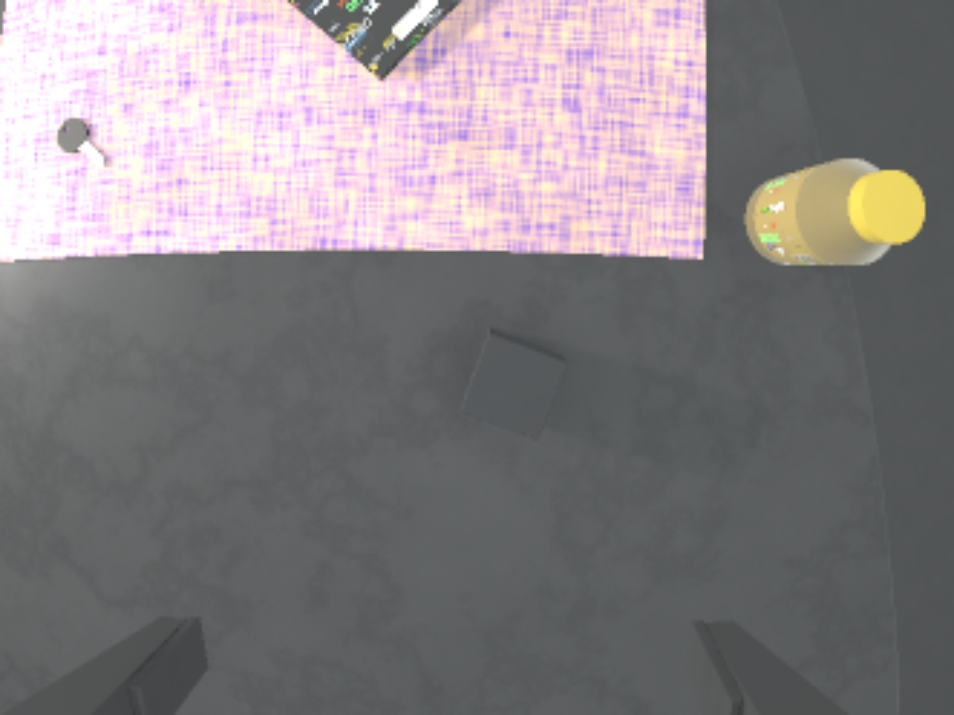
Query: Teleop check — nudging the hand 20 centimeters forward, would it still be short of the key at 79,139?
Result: Yes
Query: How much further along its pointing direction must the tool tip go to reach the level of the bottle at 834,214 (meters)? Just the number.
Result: 0.219
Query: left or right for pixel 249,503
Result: left
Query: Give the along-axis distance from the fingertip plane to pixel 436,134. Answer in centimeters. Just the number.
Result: 31.3
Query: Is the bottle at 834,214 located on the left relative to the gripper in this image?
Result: No
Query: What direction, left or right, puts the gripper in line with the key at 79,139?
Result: left
